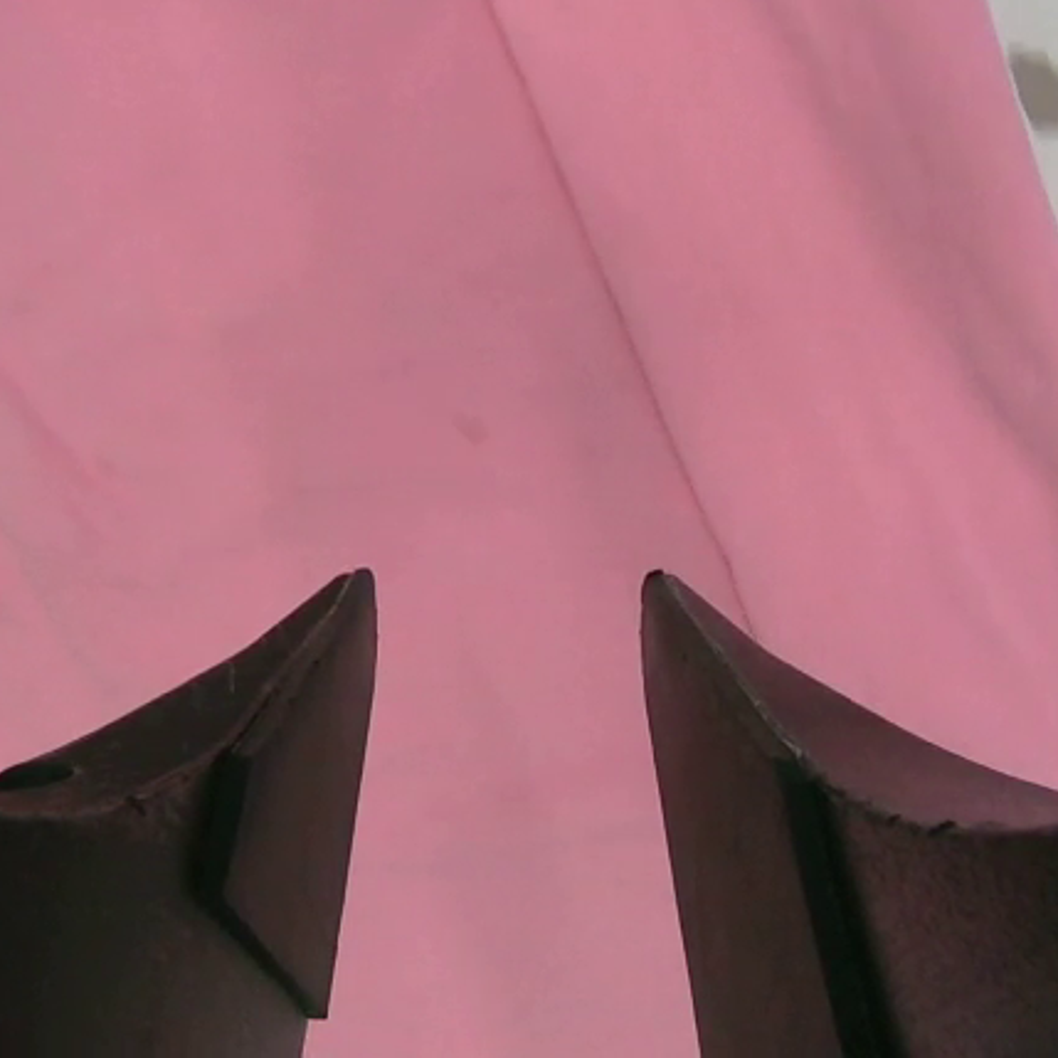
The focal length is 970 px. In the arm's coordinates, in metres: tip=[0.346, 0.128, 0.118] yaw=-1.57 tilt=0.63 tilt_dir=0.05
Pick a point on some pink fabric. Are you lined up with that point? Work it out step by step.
Pink fabric: at (514, 242)
Going straight down, the gripper lands at: (526, 446)
Gap right in the image ≈ -0.003 m
Gap up in the image ≈ 0.052 m
Image right, in the arm's axes = (cos(yaw), sin(yaw)) = (cos(-1.57), sin(-1.57)) = (0.001, -1.000)
Image up, in the arm's axes = (-sin(yaw), cos(yaw)) = (1.000, 0.001)
Move = gap right · image right + gap up · image up = -0.003 · (0.001, -1.000) + 0.052 · (1.000, 0.001) = (0.052, 0.003) m
New position = tip + move = (0.346, 0.128) + (0.052, 0.003) = (0.398, 0.131) m
Length of the move = √(0.052² + 0.003²) = 0.052 m
Lined up (within 0.02 m)? 0.052 ≥ 0.02, so no
